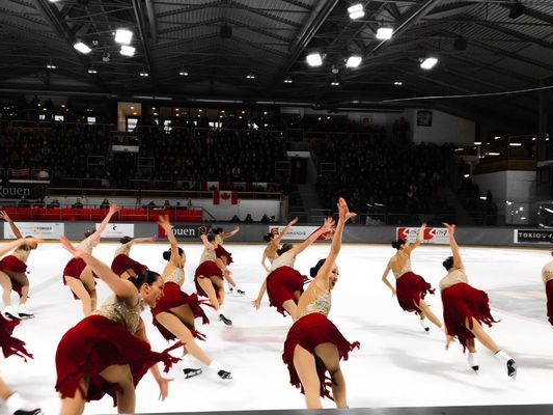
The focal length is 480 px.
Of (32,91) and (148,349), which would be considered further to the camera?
(32,91)

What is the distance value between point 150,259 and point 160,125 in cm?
2076

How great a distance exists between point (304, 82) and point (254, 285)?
882 inches

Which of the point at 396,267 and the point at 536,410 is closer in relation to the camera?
the point at 536,410

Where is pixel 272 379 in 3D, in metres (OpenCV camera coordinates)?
(-0.04, 1.82, 5.07)

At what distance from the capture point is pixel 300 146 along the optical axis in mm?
34847

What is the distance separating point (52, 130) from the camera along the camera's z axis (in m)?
31.6

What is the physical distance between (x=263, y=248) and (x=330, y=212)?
628cm

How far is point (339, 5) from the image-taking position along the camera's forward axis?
1933 centimetres

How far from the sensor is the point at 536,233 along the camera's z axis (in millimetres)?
23267

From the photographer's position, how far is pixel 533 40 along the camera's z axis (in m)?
23.3

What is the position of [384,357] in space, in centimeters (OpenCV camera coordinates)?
(135, 188, 603)

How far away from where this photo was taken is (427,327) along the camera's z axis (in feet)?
24.3

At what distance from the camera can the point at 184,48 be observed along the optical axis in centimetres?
2614

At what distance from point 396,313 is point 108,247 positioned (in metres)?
13.6

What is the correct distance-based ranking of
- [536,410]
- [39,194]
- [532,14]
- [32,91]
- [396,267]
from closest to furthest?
1. [536,410]
2. [396,267]
3. [532,14]
4. [39,194]
5. [32,91]

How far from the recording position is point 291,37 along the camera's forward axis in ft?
76.9

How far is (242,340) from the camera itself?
6.54 metres

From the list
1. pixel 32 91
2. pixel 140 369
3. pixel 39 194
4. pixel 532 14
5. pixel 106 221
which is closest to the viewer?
pixel 140 369

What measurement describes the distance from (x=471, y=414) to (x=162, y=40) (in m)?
25.5

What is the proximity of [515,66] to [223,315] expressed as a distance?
1037 inches

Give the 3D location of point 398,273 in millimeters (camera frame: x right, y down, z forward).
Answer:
(1846, 995, 7284)

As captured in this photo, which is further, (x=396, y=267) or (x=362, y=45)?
(x=362, y=45)
